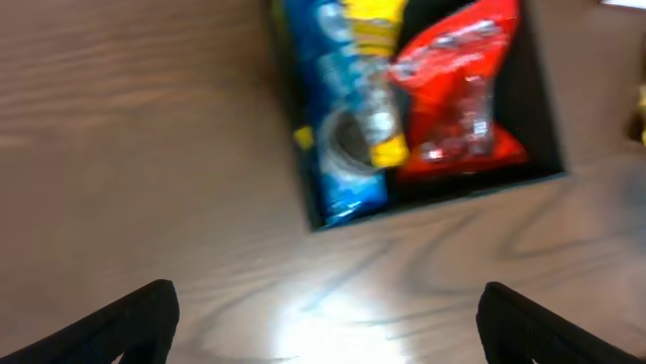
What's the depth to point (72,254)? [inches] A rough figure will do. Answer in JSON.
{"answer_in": 11}
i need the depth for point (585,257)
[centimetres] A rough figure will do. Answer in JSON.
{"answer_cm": 33}
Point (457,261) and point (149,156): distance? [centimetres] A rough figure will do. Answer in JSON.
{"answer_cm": 30}
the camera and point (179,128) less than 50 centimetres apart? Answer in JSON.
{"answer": true}
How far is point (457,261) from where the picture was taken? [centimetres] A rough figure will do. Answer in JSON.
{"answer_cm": 31}
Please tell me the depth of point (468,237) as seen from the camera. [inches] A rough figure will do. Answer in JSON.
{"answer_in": 12}
